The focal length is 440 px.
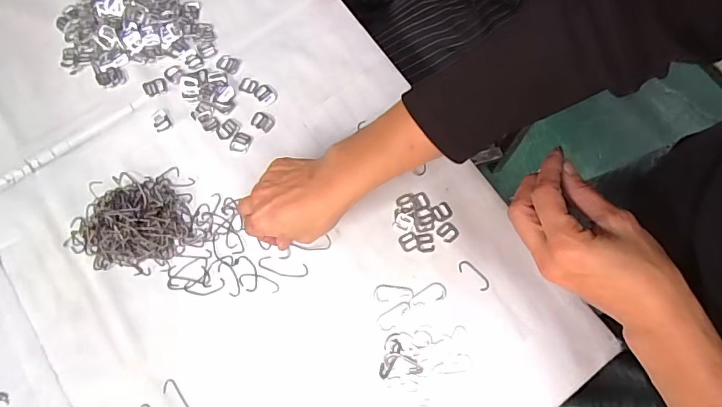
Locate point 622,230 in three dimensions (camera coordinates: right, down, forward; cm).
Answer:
(16.5, 1.7, 27.7)

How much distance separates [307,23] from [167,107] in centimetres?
18.5

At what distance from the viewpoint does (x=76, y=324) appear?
0.42m

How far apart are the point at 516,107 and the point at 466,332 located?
0.21 meters

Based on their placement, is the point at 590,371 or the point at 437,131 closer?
the point at 437,131

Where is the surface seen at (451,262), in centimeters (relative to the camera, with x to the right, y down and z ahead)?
(8.9, 5.8, 43.4)

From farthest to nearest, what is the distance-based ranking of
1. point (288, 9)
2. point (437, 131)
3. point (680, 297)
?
point (288, 9) > point (437, 131) > point (680, 297)

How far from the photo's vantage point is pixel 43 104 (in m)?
0.49

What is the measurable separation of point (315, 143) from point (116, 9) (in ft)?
0.88

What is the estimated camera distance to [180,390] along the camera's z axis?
40.7 cm

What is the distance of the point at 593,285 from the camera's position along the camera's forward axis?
0.27m

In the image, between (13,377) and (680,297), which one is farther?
(13,377)

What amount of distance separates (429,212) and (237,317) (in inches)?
8.38

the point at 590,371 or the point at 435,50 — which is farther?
the point at 435,50

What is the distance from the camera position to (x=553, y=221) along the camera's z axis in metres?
0.28

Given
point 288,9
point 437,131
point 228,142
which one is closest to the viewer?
point 437,131

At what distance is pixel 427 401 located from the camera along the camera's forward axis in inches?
15.66

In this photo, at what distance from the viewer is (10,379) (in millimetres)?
412

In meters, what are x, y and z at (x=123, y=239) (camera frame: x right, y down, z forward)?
(-0.224, 0.034, 0.417)

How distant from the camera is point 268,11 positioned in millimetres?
518

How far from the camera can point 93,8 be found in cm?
50.4

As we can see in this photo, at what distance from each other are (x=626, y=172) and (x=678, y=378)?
24.5 centimetres

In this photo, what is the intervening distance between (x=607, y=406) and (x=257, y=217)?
410mm
